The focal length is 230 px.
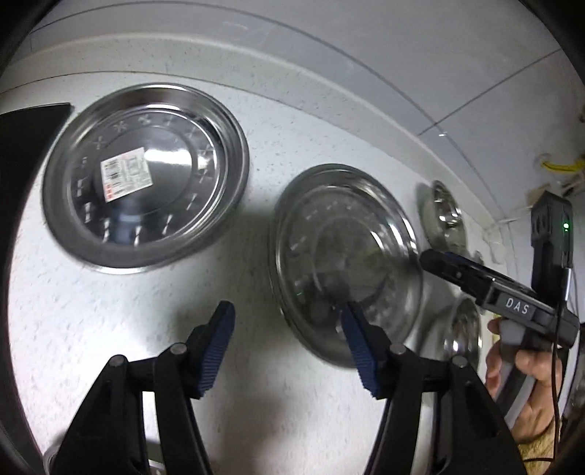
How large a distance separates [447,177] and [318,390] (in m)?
0.418

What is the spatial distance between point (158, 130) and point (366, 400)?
1.105 ft

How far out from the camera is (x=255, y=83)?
0.633 feet

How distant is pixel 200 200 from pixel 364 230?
0.171m

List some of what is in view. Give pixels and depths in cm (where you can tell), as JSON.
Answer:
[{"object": "white counter", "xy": [91, 311]}, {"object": "labelled plate", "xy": [146, 175], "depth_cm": 14.8}]

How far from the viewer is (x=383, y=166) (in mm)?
294

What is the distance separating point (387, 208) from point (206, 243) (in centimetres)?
20.5

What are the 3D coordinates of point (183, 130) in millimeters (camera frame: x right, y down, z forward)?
(-97, -104, 171)

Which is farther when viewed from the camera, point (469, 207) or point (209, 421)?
point (469, 207)

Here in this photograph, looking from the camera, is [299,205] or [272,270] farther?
[299,205]

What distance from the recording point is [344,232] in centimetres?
22.6

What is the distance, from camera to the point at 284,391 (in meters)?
0.154

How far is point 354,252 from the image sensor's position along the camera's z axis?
0.226m

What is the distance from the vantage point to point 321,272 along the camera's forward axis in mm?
201

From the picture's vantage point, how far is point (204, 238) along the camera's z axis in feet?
0.527

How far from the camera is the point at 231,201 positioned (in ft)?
0.585

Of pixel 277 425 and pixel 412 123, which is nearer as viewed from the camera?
pixel 277 425

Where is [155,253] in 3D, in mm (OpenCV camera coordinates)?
(-95, 6, 139)
